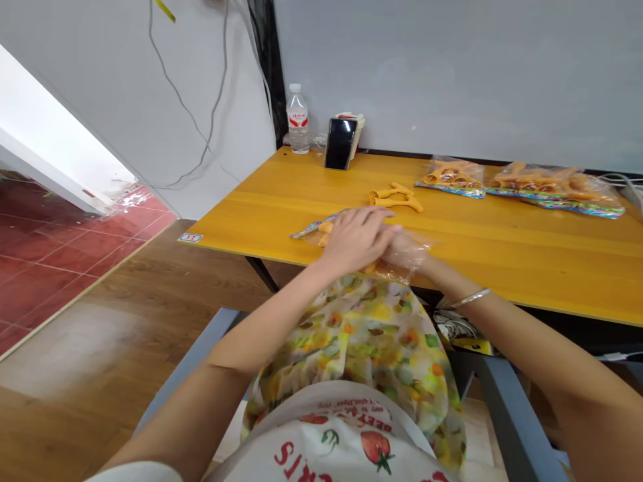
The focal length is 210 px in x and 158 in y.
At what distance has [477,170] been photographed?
60.3 centimetres

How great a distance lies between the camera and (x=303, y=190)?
544 millimetres

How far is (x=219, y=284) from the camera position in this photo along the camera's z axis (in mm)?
1111

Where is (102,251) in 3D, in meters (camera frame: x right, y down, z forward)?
(-1.539, 0.097, 1.494)

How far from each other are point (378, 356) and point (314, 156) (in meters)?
0.718

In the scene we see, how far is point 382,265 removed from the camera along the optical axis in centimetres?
38.9

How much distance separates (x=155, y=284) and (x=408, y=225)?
4.288 ft

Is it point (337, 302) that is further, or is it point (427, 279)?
point (337, 302)

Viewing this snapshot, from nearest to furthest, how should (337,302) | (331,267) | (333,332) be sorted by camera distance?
(331,267) < (333,332) < (337,302)

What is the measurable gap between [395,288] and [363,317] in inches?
4.32

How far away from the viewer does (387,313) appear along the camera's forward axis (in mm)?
444

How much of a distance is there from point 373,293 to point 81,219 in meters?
2.362

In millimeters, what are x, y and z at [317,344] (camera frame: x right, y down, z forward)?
(-8, 283, 440)

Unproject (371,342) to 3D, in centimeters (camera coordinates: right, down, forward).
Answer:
(9.8, 26.1, 41.4)

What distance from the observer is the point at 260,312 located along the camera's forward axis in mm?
285

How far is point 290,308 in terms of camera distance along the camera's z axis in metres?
0.280

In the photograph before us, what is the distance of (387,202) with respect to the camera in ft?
1.627

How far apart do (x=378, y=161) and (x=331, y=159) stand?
17.8 cm

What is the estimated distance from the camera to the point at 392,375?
37.8 cm

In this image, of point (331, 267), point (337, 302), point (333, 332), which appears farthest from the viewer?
point (337, 302)

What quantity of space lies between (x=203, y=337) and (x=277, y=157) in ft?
2.176

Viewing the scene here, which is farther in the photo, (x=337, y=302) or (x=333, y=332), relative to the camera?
(x=337, y=302)
